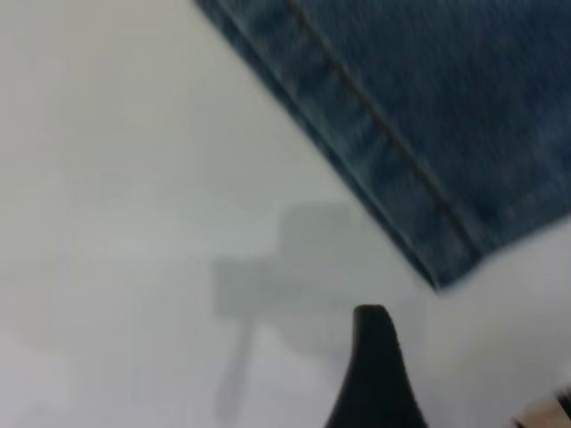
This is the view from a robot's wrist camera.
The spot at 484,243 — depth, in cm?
Looks like 17.8 cm.
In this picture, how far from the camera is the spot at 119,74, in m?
0.187 m.
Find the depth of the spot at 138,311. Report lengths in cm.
Somewhere near 20.4 cm.
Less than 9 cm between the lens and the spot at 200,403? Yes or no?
no
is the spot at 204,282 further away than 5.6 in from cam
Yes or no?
yes
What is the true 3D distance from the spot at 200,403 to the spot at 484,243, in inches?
Roughly 4.7 in.
